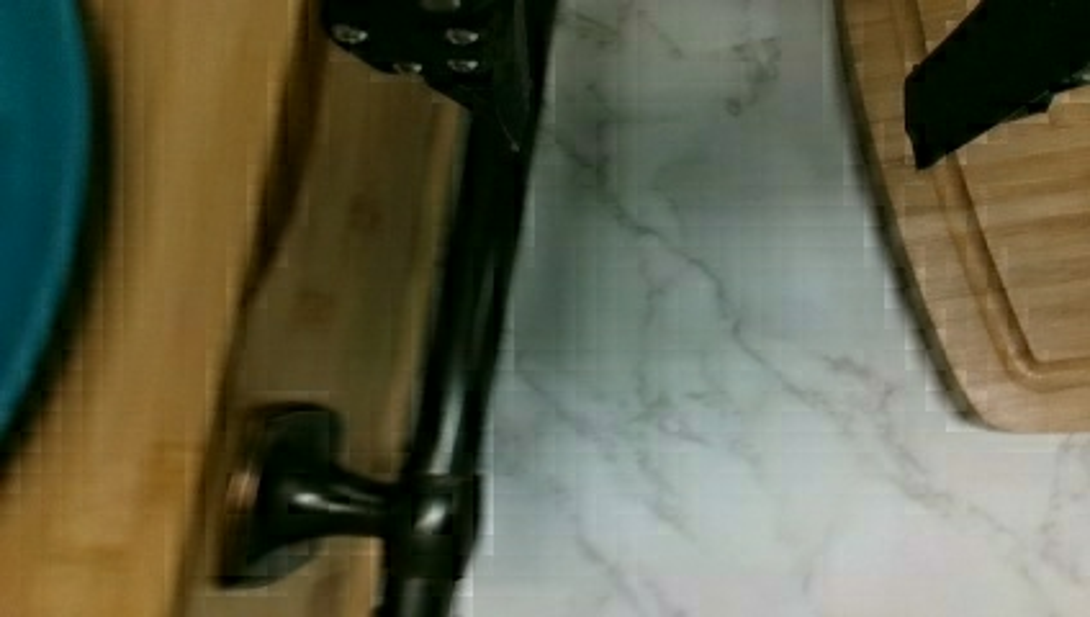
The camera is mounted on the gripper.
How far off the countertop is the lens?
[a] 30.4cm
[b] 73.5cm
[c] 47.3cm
a
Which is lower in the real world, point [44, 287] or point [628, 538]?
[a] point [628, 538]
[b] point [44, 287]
a
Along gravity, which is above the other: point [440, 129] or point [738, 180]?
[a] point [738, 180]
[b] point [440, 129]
b
